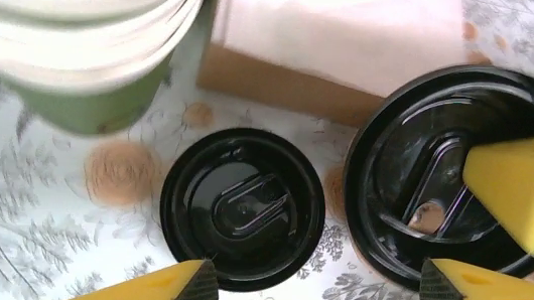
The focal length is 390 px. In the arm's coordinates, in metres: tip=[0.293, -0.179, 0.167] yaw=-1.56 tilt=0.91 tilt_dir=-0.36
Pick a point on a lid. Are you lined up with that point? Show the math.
Lid: at (242, 199)
Where the gripper would land if it went straight down: (202, 284)
Error right in the image ≈ 0.016 m
Error up in the image ≈ 0.047 m
Image right, in the arm's axes = (cos(yaw), sin(yaw)) = (cos(-1.56), sin(-1.56)) = (0.011, -1.000)
Image up, in the arm's axes = (-sin(yaw), cos(yaw)) = (1.000, 0.011)
Move = error right × image right + error up × image up = 0.016 × (0.011, -1.000) + 0.047 × (1.000, 0.011) = (0.047, -0.015) m
Target = tip + move = (0.293, -0.179) + (0.047, -0.015) = (0.340, -0.194) m
Length of the move = √(0.047² + (-0.015)²) = 0.049 m
Lined up (within 0.02 m)? 0.049 ≥ 0.02, so no
